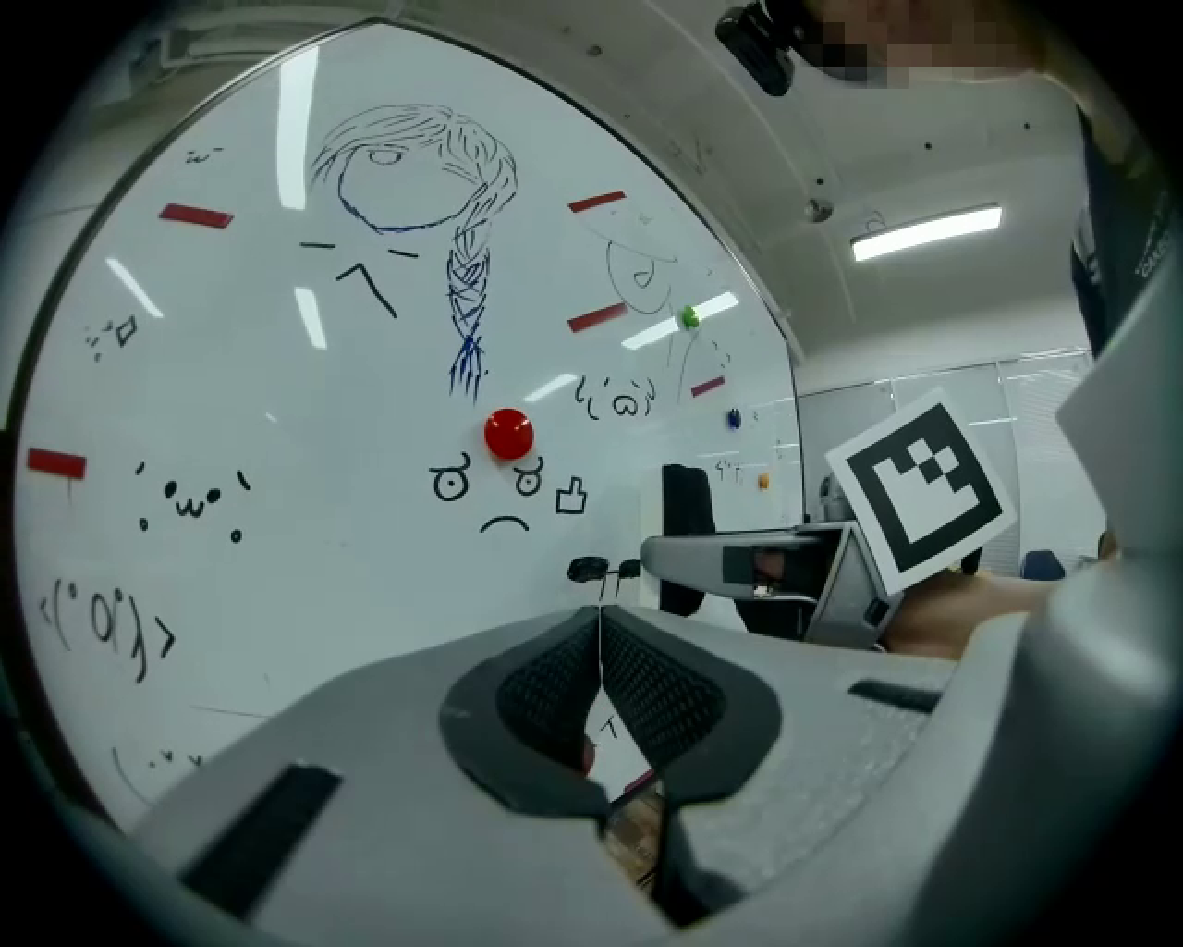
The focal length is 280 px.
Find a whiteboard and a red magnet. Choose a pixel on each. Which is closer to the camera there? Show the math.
Whiteboard: at (403, 245), depth ~ 11.9 cm
Red magnet: at (507, 430), depth ~ 15.1 cm
Comparison: 11.9 < 15.1
Closer to the camera: whiteboard
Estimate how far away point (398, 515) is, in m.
0.120
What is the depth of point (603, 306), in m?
0.222
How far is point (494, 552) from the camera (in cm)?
15.1
